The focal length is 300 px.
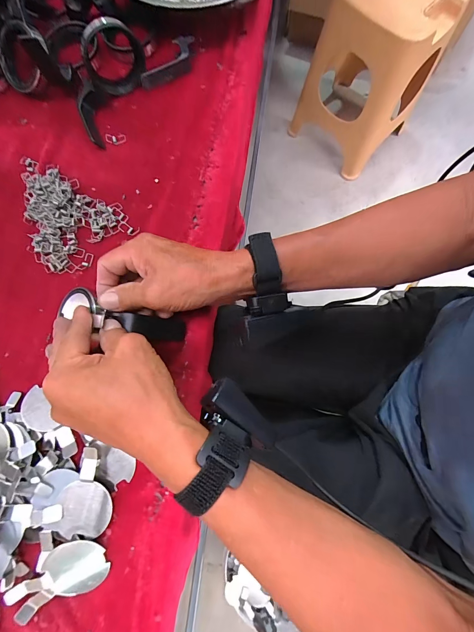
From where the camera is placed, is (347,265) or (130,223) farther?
(130,223)

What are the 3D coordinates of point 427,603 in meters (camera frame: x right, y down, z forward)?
(0.124, 0.187, 0.196)

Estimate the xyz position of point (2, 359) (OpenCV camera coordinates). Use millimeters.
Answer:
(-260, 49, 333)

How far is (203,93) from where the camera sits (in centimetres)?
39.7

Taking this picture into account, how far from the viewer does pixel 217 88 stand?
1.305 feet

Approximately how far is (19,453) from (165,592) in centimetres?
19.3

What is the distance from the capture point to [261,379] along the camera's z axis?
0.39m

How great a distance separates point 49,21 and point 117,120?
6.64 inches

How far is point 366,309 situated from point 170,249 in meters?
0.31

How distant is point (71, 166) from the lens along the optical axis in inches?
14.59

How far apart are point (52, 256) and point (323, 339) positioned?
0.35 metres

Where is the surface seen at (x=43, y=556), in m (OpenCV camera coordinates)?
(-0.184, 0.229, 0.285)

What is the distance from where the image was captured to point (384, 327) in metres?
0.42

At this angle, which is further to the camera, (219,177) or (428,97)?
(428,97)

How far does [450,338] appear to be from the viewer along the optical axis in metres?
0.31

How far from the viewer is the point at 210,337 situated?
33.1 cm

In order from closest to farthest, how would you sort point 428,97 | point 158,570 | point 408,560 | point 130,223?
point 408,560, point 158,570, point 130,223, point 428,97

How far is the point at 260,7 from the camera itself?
39.9 cm

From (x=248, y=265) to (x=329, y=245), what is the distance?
79 millimetres

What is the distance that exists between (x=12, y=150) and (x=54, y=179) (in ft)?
0.29

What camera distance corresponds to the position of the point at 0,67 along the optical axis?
0.38 metres

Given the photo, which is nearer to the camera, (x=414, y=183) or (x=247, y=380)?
(x=247, y=380)

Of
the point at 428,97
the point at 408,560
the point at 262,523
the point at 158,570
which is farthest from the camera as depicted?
the point at 428,97
